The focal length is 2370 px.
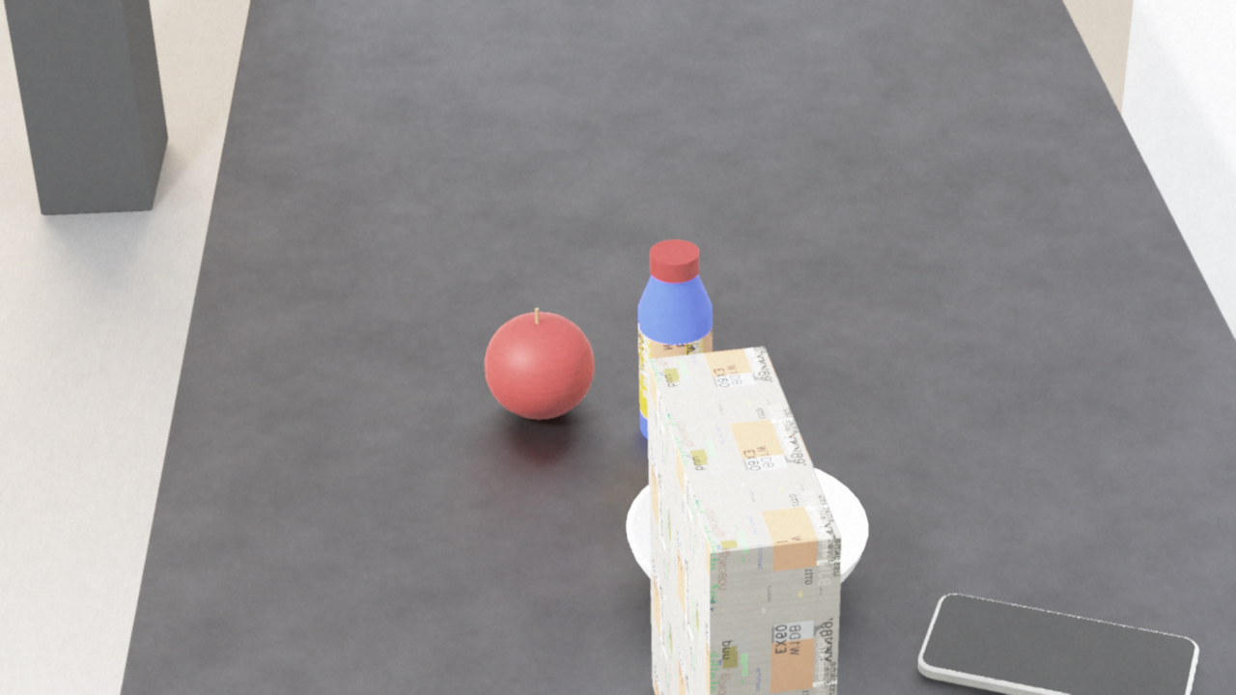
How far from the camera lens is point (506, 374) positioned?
1.479 metres

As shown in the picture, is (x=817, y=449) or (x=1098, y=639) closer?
(x=1098, y=639)

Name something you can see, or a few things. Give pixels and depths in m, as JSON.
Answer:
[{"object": "phone", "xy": [1051, 653], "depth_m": 1.297}]

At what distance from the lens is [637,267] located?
1670mm

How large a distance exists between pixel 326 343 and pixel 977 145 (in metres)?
0.542

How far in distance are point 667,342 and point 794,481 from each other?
36.3 cm

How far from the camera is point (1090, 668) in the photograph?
1285mm

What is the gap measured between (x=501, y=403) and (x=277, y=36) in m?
0.625

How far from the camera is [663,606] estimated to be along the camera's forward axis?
1.214 metres

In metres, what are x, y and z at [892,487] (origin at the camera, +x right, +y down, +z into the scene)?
(0.167, 0.086, 1.443)

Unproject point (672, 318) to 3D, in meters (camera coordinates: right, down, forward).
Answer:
(0.033, -0.018, 1.435)

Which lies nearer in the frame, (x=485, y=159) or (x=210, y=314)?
(x=210, y=314)

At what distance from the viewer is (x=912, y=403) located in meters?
1.520

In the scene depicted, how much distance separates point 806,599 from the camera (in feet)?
3.508

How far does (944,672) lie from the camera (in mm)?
1287

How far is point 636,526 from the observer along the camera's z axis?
4.481 feet

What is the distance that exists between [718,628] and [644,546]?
296mm

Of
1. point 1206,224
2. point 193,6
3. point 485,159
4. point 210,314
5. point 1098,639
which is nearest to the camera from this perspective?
point 1098,639
